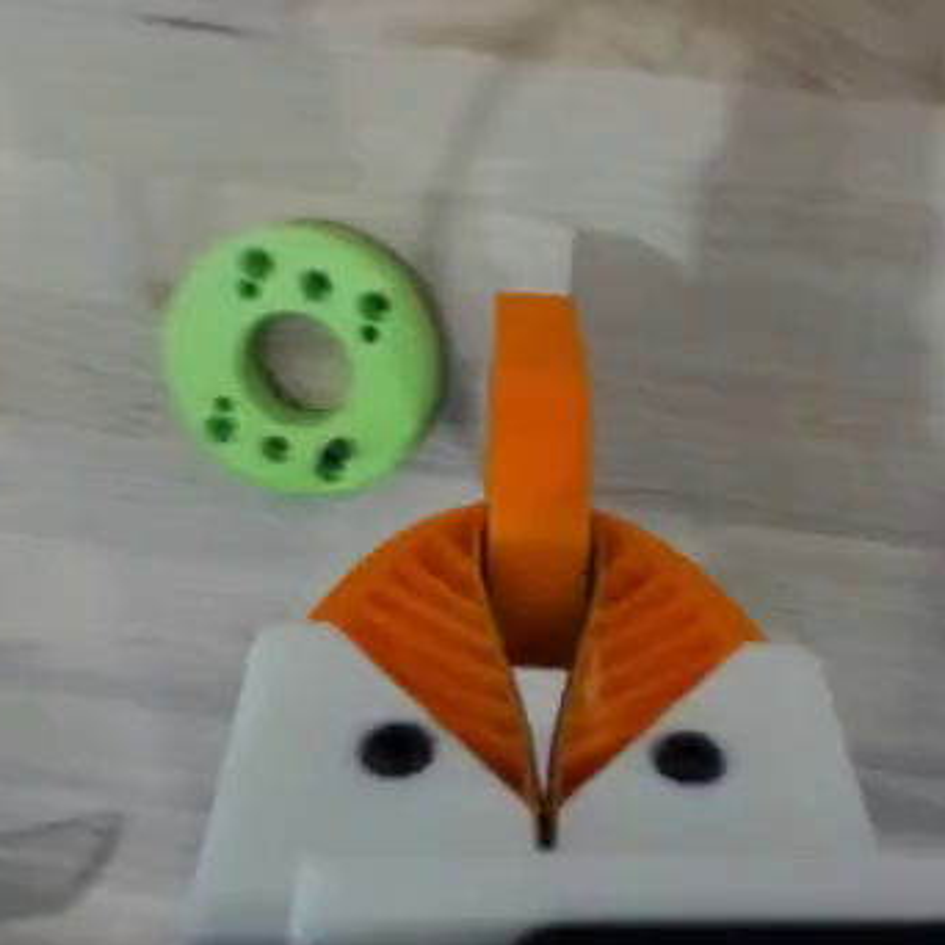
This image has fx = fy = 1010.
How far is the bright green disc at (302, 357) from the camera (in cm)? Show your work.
Actual size ≈ 9.0 cm
Opposite edges: (164, 357), (440, 357)
Size in pixels = 440 − 164 = 276 px
Depth = focal length × actual size ÷ size in pixels = 1010 × 9.0 ÷ 276 = 32.9 cm
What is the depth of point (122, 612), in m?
0.39
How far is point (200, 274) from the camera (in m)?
0.32
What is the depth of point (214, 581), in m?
0.38
